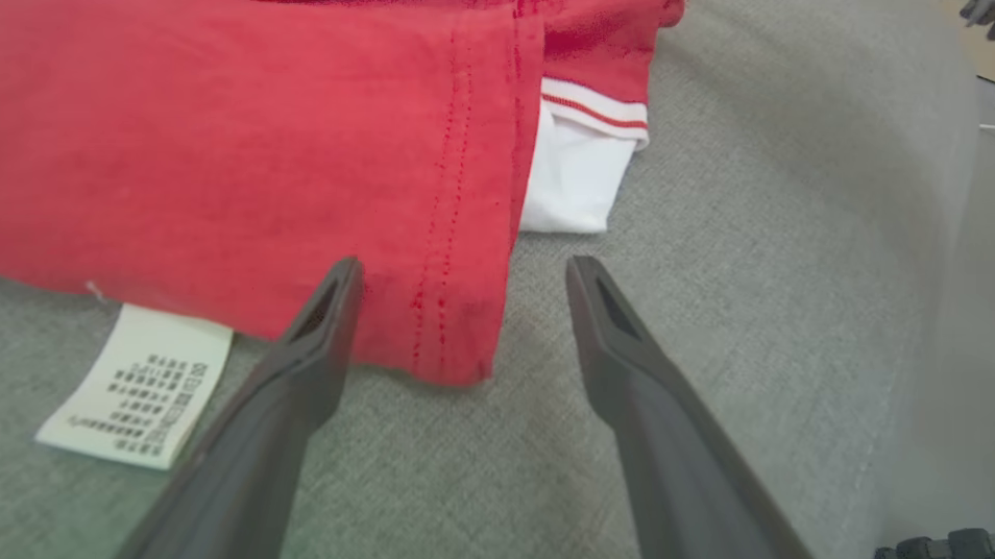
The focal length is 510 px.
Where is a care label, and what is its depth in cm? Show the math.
Location: (126, 419)
Edges: (100, 457), (176, 316)
Size in the image = sqrt((176 - 100)^2 + (457 - 316)^2) = 160 px
True size ≈ 3.2 cm
Depth = focal length * true size / size in the image = 510 * 3.2 / 160 = 10.2 cm
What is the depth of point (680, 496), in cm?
6.5
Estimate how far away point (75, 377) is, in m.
0.105
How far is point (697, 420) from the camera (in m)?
0.071
